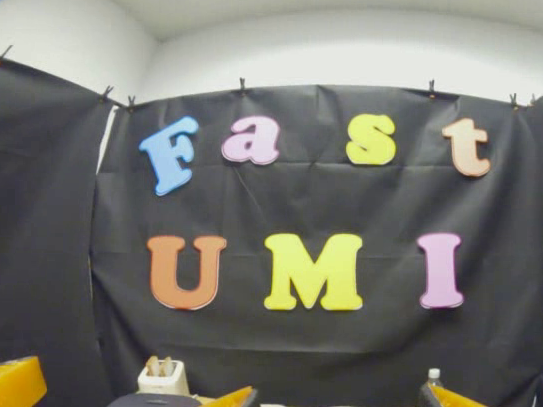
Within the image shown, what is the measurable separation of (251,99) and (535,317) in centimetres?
158.9

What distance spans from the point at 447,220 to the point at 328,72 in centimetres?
110.8

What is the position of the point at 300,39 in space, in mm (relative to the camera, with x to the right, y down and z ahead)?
(124, -1294, 1938)

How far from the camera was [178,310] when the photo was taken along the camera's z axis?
3.716 ft

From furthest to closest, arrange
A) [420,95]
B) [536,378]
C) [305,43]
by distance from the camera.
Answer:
[305,43] > [420,95] > [536,378]

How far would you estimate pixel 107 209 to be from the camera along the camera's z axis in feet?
4.044

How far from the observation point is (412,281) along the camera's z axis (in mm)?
1043

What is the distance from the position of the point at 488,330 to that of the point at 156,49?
9.857 ft

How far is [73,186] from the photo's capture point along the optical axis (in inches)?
43.75

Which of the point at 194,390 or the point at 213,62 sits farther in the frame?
the point at 213,62

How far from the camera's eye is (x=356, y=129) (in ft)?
4.287

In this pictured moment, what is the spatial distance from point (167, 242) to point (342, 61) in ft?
4.907

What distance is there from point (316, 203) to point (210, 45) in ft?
5.865

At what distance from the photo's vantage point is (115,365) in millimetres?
1068

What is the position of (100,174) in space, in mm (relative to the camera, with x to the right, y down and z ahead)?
(-752, -181, 1265)

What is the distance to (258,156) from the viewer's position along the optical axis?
1310 millimetres

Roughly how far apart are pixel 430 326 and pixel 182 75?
2226mm

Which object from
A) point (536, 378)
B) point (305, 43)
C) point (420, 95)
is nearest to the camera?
point (536, 378)

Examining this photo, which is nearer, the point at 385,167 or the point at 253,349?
the point at 253,349

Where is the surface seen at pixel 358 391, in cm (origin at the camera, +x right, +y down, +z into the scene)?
(29.4, 76.4, 94.2)

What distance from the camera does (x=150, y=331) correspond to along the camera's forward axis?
1.103 meters

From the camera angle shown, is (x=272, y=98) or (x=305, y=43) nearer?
(x=272, y=98)

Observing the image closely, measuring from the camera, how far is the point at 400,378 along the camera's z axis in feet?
3.037
